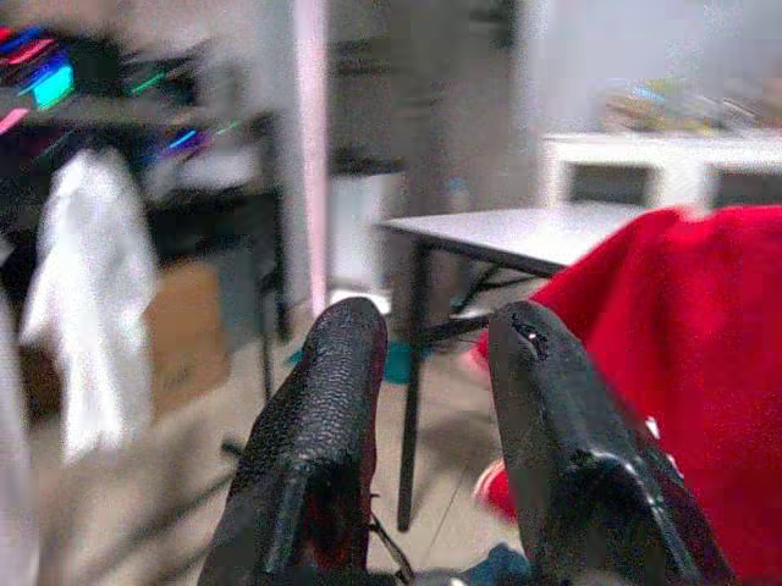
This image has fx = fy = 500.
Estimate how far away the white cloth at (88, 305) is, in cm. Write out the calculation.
Actual size ≈ 48.6 cm
Edges: (83, 455), (94, 152)
Size in the image = √((94 - 83)² + (455 - 152)²) = 303 px
Depth = focal length · actual size / size in the image = 500 · 48.6 / 303 = 80.2 cm
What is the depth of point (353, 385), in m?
0.069
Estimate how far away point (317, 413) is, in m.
0.062
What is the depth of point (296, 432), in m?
0.060
